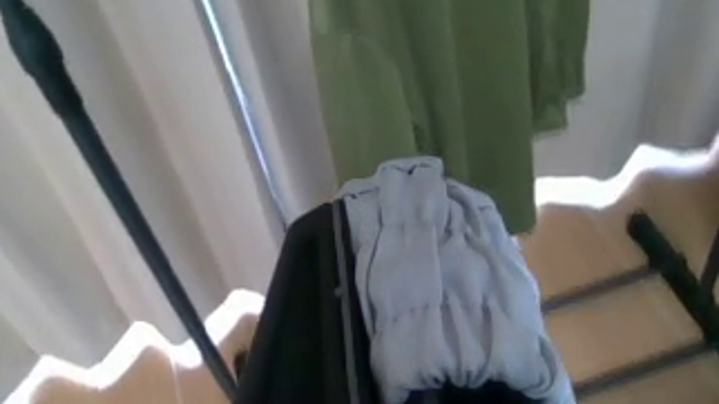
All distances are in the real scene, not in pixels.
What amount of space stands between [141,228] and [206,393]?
0.636 m

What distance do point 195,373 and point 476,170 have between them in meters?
0.773

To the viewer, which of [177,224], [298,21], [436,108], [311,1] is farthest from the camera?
[177,224]

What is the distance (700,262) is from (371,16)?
3.301 feet

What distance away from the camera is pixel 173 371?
1.307m

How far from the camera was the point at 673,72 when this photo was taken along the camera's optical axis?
4.103 feet

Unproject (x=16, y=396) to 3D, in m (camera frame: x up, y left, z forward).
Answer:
(-0.364, 0.646, 1.318)

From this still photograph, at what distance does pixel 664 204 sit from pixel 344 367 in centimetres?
139.0

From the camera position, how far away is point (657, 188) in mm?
1394

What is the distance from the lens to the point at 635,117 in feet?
4.281

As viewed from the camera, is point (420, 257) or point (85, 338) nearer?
point (420, 257)

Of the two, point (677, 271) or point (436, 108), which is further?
point (677, 271)

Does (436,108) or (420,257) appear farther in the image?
(436,108)

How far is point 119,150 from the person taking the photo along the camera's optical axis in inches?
39.64

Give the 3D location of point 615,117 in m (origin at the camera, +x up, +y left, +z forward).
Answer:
(0.141, -0.426, 1.289)

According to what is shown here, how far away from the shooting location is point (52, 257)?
110.8 centimetres

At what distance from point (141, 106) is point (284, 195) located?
0.248 meters

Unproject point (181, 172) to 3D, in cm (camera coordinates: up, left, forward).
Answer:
(4.4, 27.3, 111.4)

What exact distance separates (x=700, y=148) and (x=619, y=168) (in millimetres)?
160

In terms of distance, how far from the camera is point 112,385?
1310 millimetres

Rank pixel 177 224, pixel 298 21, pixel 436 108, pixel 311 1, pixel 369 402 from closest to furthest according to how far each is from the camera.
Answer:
1. pixel 369 402
2. pixel 311 1
3. pixel 436 108
4. pixel 298 21
5. pixel 177 224

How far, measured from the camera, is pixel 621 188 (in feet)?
4.603

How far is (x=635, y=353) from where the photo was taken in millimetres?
1197
